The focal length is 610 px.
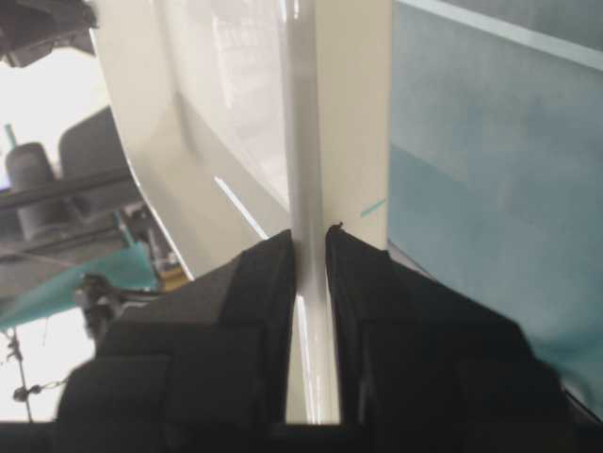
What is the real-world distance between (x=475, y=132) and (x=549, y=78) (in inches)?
4.07

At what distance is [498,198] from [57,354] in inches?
144.06

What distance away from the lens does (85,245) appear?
11.299 feet

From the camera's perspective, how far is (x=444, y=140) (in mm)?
596

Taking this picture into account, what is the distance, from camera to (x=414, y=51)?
599 mm

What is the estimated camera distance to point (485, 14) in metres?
0.49

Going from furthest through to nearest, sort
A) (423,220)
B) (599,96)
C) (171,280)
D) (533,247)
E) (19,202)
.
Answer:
(171,280) → (19,202) → (423,220) → (533,247) → (599,96)

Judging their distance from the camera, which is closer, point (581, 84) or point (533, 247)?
point (581, 84)

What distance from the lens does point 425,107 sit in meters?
0.61

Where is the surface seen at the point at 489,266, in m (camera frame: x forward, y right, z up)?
(0.590, 0.185, -0.030)

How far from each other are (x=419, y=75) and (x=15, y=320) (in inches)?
118.97

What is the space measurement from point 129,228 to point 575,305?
10.850 feet

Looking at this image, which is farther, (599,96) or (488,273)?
(488,273)

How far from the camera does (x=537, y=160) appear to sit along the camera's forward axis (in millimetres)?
492

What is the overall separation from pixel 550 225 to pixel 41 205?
1.95 m

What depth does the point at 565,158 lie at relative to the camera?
462 millimetres

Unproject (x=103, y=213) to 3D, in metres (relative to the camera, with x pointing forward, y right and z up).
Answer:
(2.196, -0.698, 0.077)

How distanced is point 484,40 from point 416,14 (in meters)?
0.10

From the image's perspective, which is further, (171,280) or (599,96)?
(171,280)

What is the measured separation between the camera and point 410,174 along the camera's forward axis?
0.67 metres

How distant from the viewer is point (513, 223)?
54.1 cm

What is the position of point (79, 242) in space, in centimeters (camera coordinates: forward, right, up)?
(344.6, -122.8, -3.9)

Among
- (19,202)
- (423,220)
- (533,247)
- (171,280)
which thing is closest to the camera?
(533,247)
